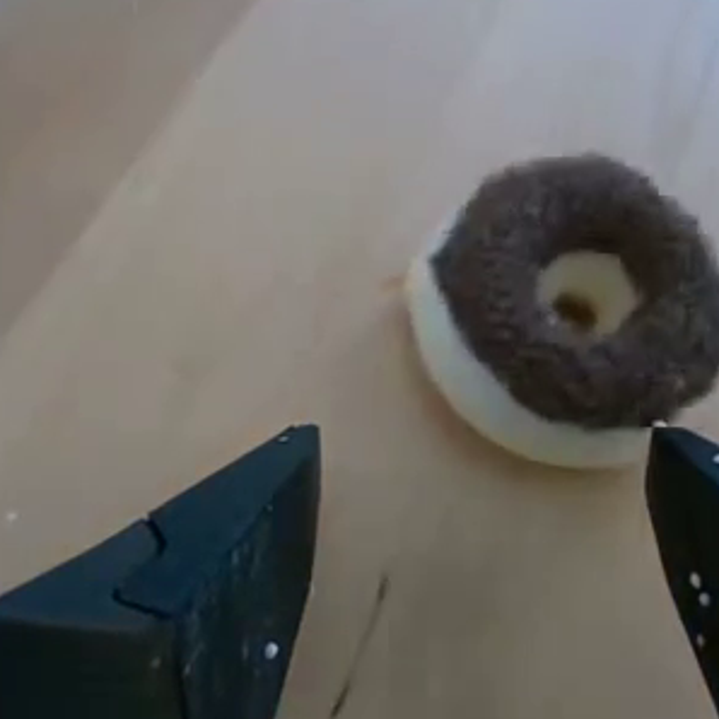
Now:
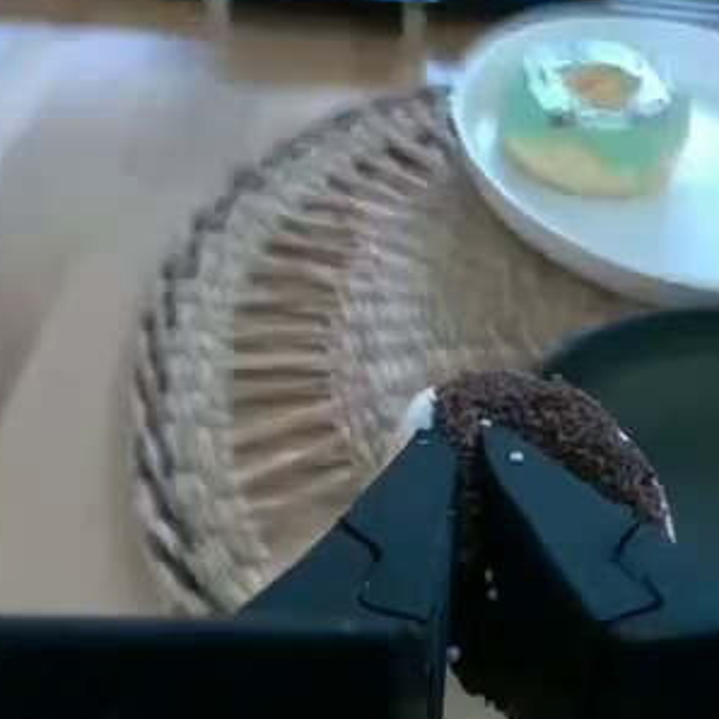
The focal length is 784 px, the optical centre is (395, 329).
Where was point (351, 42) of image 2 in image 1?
out of view
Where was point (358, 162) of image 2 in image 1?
out of view
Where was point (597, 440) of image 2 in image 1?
on the gripper
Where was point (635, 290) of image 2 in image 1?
out of view
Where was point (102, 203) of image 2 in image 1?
out of view
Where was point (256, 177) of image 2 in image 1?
out of view
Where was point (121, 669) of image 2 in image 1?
on the gripper
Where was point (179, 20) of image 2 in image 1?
out of view
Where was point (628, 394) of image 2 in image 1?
out of view
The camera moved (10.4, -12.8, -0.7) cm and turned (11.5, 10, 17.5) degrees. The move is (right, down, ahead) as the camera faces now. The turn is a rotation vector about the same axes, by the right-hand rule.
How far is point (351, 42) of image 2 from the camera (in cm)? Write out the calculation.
Match in image 1: out of view, so can't triangulate
Estimated depth: about 40.3 cm
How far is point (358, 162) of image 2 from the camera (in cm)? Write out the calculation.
Match in image 1: out of view, so can't triangulate
Estimated depth: about 33.4 cm
